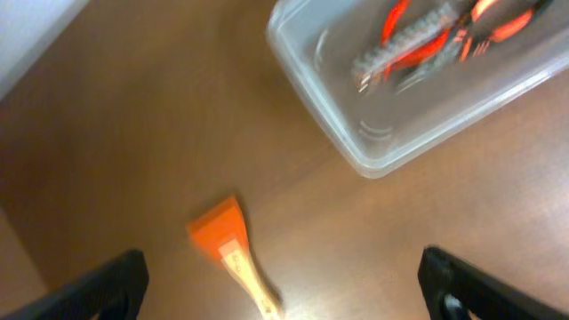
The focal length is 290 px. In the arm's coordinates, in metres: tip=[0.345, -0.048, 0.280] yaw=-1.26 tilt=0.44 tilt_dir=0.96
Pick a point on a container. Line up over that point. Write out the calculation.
Container: pixel (384, 124)
Going straight down, the gripper lands at: (346, 163)
Error right in the image: about 0.046 m
Error up in the image: about 0.050 m
Image right, in the arm's axes = (cos(yaw), sin(yaw)) = (cos(-1.26), sin(-1.26)) = (0.306, -0.952)
Image up, in the arm's axes = (-sin(yaw), cos(yaw)) = (0.952, 0.306)
Move = error right * image right + error up * image up = 0.046 * (0.306, -0.952) + 0.050 * (0.952, 0.306) = (0.062, -0.028) m
New position = tip + move = (0.345, -0.048) + (0.062, -0.028) = (0.407, -0.076) m
Length of the move = sqrt(0.062^2 + (-0.028)^2) = 0.068 m
Lined up already (within 0.02 m)? 0.068 >= 0.02, so no
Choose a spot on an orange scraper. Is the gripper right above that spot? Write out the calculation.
Orange scraper: pixel (216, 231)
Going straight down, the gripper lands at: (346, 163)
Error right in the image: about -0.180 m
Error up in the image: about -0.107 m
Image right, in the arm's axes = (cos(yaw), sin(yaw)) = (cos(-1.26), sin(-1.26)) = (0.306, -0.952)
Image up, in the arm's axes = (-sin(yaw), cos(yaw)) = (0.952, 0.306)
Move = error right * image right + error up * image up = -0.180 * (0.306, -0.952) + (-0.107) * (0.952, 0.306) = (-0.157, 0.139) m
New position = tip + move = (0.345, -0.048) + (-0.157, 0.139) = (0.188, 0.091) m
Length of the move = sqrt((-0.157)^2 + 0.139^2) = 0.210 m
Lined up (within 0.02 m)? 0.210 >= 0.02, so no
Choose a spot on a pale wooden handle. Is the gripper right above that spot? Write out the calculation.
Pale wooden handle: pixel (237, 262)
Going straight down, the gripper lands at: (346, 163)
Error right in the image: about -0.147 m
Error up in the image: about -0.149 m
Image right, in the arm's axes = (cos(yaw), sin(yaw)) = (cos(-1.26), sin(-1.26)) = (0.306, -0.952)
Image up, in the arm's axes = (-sin(yaw), cos(yaw)) = (0.952, 0.306)
Move = error right * image right + error up * image up = -0.147 * (0.306, -0.952) + (-0.149) * (0.952, 0.306) = (-0.187, 0.094) m
New position = tip + move = (0.345, -0.048) + (-0.187, 0.094) = (0.158, 0.046) m
Length of the move = sqrt((-0.187)^2 + 0.094^2) = 0.209 m
Lined up (within 0.02 m)? 0.209 >= 0.02, so no
